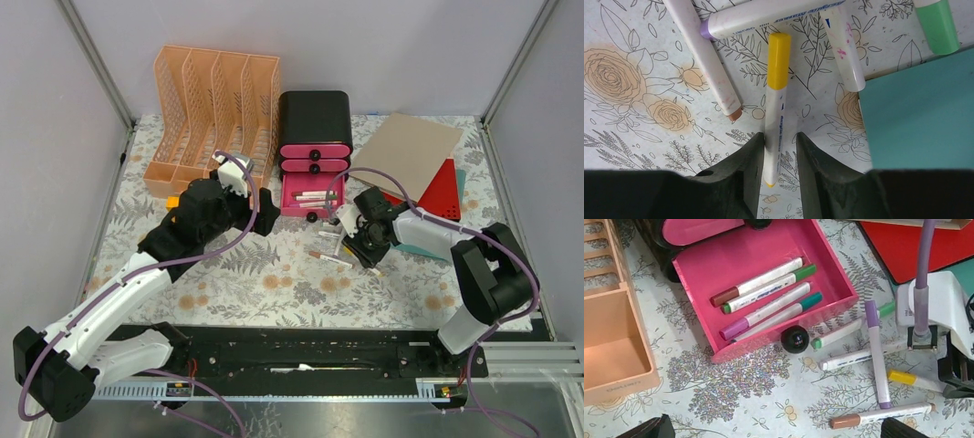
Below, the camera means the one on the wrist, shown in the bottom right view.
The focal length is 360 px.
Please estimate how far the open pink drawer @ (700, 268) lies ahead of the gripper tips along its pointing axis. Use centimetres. 27.2 cm
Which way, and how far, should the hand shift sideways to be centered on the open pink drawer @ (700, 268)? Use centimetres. Left 8.8 cm
